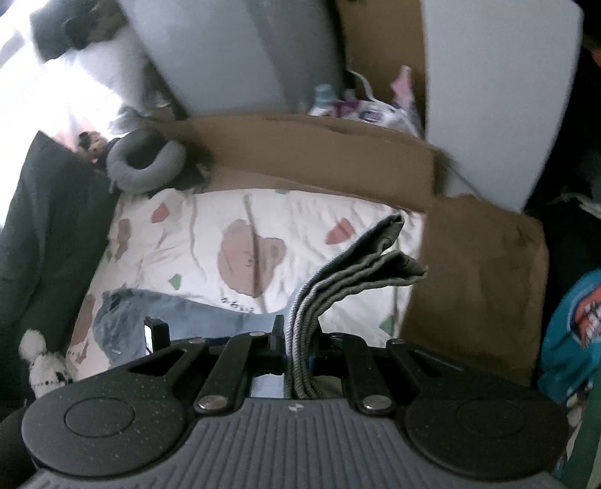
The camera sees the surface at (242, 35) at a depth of 475 millimetres.
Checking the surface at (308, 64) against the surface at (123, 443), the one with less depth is the surface at (123, 443).
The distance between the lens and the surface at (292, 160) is 714 millimetres.
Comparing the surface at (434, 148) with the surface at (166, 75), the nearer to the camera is the surface at (434, 148).
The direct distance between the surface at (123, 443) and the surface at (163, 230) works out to 881 millimetres.
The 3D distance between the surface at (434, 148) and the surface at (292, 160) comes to 380 millimetres.
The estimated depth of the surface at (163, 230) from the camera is 812 millimetres.
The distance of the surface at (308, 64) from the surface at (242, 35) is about 185 millimetres.
